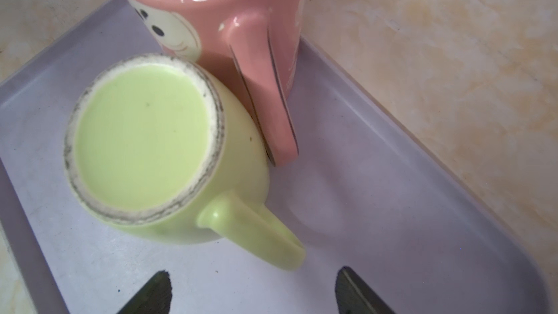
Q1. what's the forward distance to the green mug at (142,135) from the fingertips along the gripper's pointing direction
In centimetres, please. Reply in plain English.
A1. 1.0 centimetres or so.

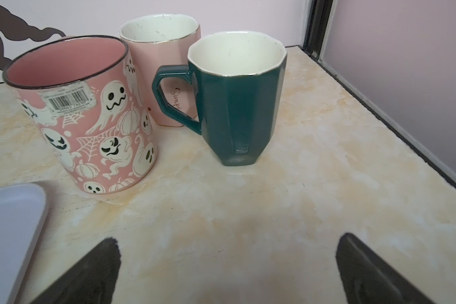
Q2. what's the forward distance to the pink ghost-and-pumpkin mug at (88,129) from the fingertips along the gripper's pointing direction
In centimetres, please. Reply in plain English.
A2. 9.2 centimetres or so.

